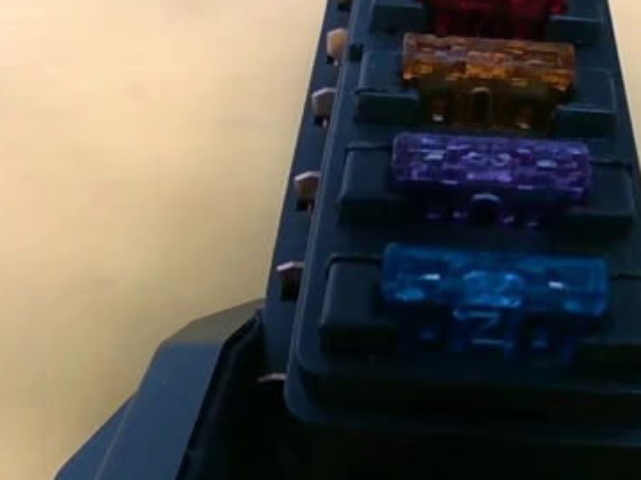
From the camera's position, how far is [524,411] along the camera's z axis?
2.72 inches

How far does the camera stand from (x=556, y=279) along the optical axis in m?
0.066

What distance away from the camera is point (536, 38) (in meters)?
0.107

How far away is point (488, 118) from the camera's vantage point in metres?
0.092

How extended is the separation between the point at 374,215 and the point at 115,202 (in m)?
0.058

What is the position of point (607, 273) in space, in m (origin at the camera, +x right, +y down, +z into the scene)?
(0.030, 0.004, 0.072)

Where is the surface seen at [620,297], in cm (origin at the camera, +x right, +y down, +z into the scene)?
(3.0, 0.6, 6.9)

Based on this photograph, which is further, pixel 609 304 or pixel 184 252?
pixel 184 252

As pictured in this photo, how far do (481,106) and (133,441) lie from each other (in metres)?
0.059

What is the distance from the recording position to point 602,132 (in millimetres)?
89

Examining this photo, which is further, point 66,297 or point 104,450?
point 66,297

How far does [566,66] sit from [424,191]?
0.031 m

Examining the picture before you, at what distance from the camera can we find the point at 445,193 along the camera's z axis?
0.248 feet

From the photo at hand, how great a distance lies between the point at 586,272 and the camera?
2.61 inches

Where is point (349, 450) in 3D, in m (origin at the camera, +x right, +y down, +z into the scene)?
(0.003, 0.021, 0.071)

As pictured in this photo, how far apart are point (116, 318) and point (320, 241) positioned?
43 millimetres

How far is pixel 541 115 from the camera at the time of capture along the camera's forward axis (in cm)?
9.2

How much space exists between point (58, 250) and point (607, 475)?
8.7 centimetres

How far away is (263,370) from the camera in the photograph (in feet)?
0.266

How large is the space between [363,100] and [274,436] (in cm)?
4.2
